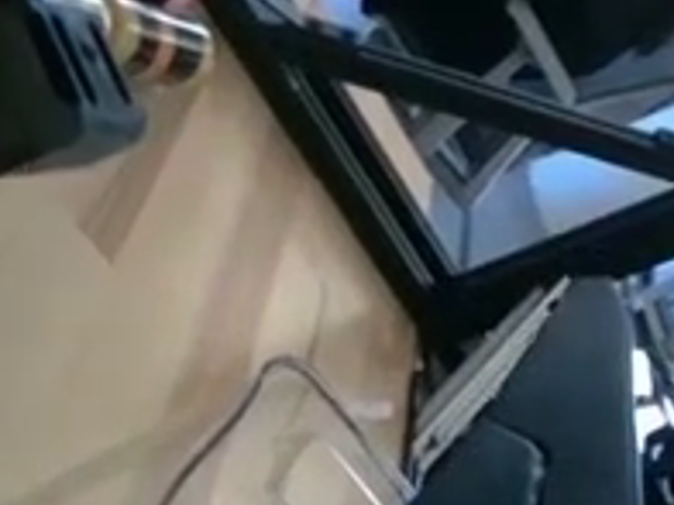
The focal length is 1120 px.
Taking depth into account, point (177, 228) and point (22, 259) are 10.8 cm apart.
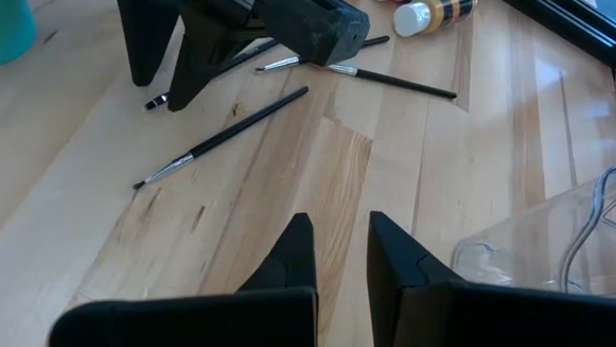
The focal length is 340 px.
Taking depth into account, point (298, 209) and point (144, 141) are 10.1 cm apart.
